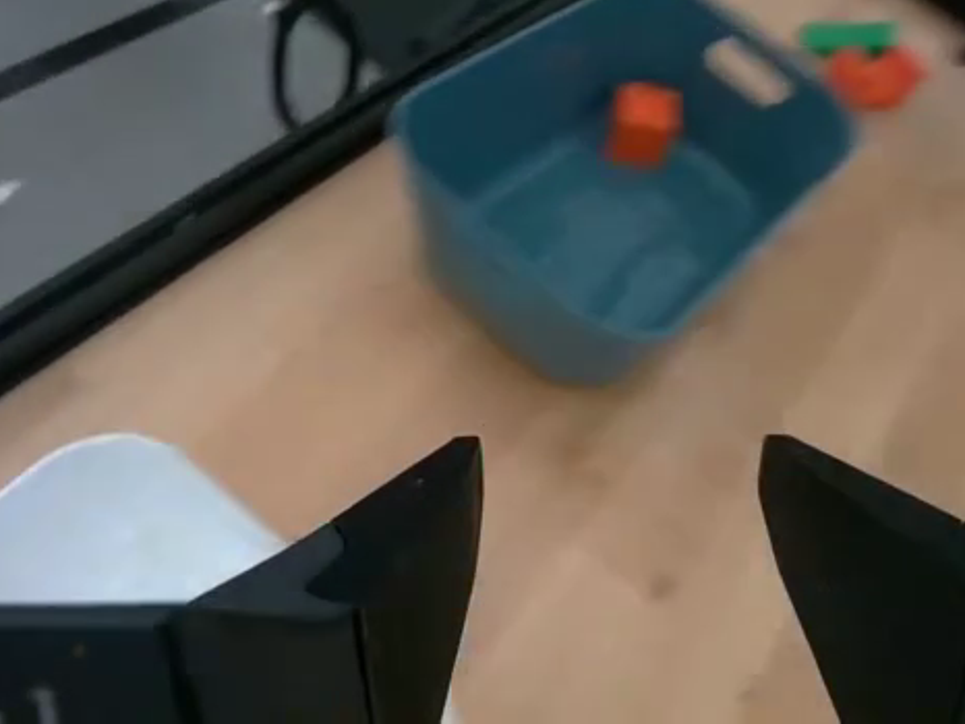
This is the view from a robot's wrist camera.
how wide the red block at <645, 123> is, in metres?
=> 0.039
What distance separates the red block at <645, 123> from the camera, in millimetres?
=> 359
